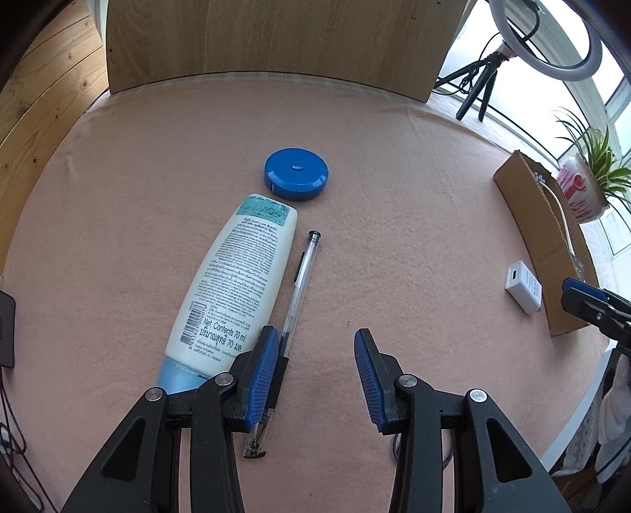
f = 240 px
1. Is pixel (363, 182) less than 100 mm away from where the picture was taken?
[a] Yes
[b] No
b
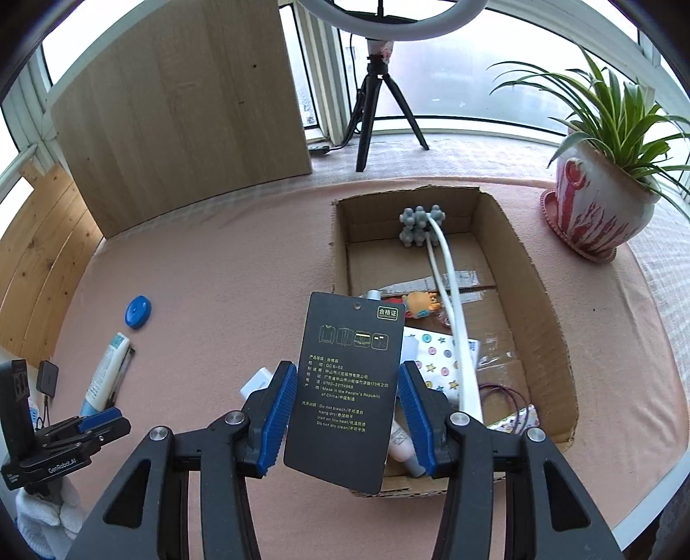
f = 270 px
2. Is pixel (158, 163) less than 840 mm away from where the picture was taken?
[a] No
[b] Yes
b
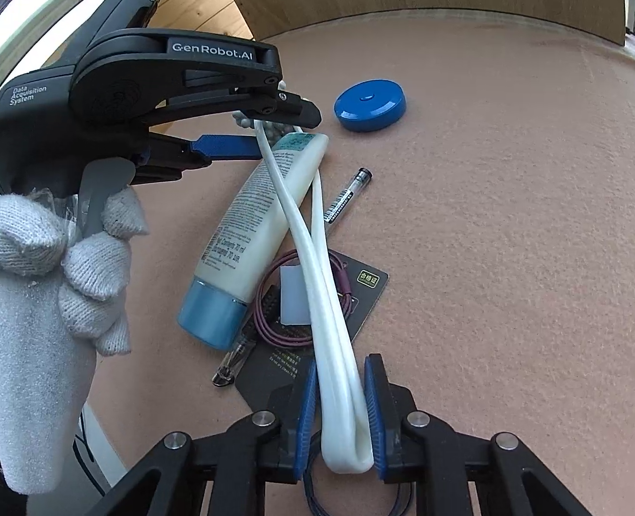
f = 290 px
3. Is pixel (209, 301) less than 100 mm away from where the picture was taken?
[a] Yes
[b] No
b
